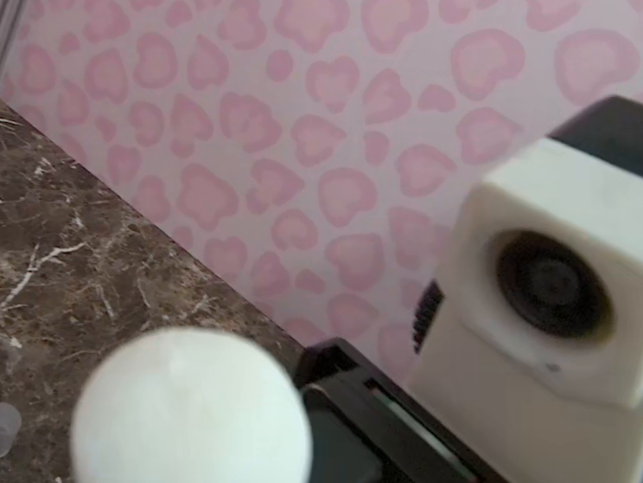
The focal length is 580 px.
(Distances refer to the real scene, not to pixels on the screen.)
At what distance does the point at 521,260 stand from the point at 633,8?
63.0 centimetres

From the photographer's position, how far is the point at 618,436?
0.419 ft

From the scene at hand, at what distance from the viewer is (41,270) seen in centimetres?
54.3

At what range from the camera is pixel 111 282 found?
0.599 m

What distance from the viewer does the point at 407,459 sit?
0.464 ft

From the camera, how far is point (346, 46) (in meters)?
0.693

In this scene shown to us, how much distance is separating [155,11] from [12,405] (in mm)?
506

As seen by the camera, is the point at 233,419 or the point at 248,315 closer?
the point at 233,419

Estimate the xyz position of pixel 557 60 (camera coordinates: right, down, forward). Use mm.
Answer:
(236, -181, 667)

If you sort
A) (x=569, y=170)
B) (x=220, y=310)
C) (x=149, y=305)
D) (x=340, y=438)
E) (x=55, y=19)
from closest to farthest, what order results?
(x=569, y=170)
(x=340, y=438)
(x=149, y=305)
(x=220, y=310)
(x=55, y=19)

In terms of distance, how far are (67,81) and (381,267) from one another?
492 millimetres

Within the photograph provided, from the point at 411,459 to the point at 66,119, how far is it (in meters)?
0.778

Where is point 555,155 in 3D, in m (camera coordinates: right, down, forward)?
(0.038, -0.015, 0.111)

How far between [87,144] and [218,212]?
0.714 feet

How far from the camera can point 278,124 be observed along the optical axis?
734mm

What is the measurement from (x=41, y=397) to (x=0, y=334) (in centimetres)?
6.6

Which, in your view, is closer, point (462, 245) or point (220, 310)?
point (462, 245)

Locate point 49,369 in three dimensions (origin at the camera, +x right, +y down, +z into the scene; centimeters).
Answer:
(-23.1, 10.3, 46.9)

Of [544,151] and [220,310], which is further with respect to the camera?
[220,310]

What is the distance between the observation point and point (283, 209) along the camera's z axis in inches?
30.26

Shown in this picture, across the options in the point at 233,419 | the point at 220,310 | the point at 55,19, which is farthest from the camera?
the point at 55,19

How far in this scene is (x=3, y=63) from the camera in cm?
76.3

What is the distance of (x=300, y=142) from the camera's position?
0.737 meters
